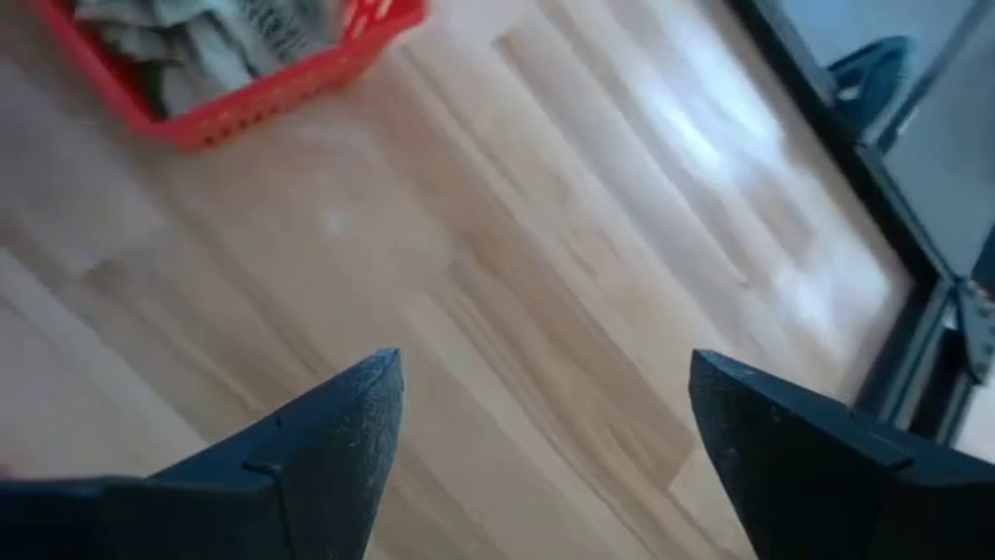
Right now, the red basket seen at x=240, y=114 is 0.15m from the gripper tips.
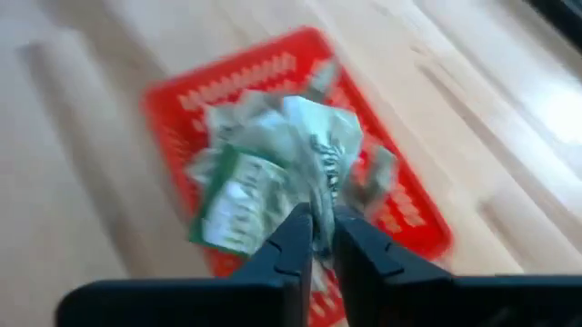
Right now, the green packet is 0.05m from the gripper tips.
